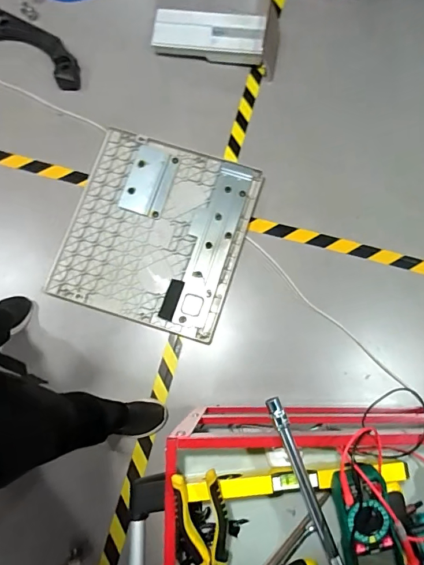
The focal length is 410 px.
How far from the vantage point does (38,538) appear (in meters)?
1.124

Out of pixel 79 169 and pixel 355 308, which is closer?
pixel 355 308

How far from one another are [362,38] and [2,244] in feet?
4.596

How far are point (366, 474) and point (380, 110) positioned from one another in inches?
49.09

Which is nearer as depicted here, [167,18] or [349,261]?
[349,261]

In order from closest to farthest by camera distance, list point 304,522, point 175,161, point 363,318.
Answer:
point 304,522 → point 363,318 → point 175,161

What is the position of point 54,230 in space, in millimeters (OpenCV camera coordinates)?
(-540, -176, 1465)

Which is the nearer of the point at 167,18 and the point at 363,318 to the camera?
the point at 363,318

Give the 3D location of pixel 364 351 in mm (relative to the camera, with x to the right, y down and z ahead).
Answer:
(467, 214, 1226)

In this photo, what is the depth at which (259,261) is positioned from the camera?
51.11 inches

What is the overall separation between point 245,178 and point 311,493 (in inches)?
40.11

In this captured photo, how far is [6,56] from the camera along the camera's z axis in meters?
1.473

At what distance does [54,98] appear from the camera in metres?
1.522

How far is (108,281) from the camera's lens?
1.303 m

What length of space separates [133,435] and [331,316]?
0.694m

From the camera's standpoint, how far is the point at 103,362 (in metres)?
1.251

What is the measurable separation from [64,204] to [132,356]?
0.587 m

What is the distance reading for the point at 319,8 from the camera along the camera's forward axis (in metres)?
1.521

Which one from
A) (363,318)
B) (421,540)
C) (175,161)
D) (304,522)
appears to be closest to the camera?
(421,540)

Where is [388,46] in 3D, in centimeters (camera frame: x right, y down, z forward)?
(58.5, -77.8, 135.4)

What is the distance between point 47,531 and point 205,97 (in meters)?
1.464

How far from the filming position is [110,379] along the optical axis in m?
1.227

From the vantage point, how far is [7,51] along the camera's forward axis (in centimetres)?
147.3
